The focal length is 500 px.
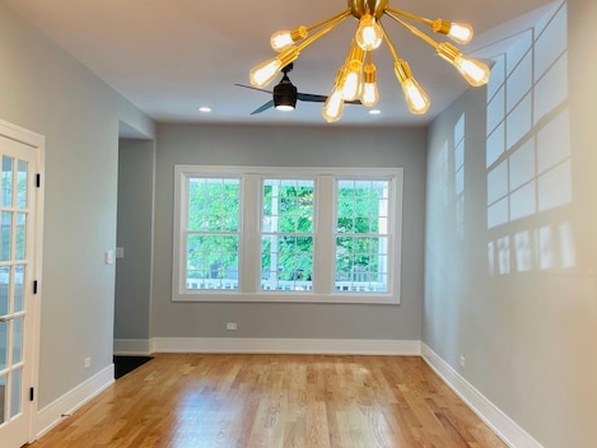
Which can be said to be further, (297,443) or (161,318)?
(161,318)

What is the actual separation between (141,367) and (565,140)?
185 inches

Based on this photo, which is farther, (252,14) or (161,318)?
(161,318)

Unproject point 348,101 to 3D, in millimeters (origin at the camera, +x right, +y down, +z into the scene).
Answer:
(200, -493, 2032)

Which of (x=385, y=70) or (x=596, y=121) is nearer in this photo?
(x=596, y=121)

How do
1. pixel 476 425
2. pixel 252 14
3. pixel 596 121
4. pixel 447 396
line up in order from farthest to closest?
pixel 447 396, pixel 476 425, pixel 252 14, pixel 596 121

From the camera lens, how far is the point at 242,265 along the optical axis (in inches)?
253

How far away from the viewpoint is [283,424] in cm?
378

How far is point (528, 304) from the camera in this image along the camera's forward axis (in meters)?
3.30

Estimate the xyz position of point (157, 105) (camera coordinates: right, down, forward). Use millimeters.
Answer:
(-1537, -1291, 5498)

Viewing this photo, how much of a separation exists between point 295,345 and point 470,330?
253 centimetres

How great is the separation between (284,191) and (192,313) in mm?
1961

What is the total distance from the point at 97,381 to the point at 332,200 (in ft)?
11.4

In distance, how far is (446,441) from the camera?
3.52 meters

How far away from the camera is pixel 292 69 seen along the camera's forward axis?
4.15 metres

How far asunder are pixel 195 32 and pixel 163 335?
13.3 feet

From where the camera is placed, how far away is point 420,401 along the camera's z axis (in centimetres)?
443

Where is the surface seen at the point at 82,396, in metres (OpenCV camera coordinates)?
(-1.85, 1.48, 4.23)

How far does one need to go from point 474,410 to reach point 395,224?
9.04 ft

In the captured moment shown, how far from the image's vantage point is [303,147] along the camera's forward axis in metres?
6.46

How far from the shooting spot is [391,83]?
4549mm

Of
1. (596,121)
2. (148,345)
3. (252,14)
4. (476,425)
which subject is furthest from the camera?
(148,345)

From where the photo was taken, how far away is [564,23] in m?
2.95
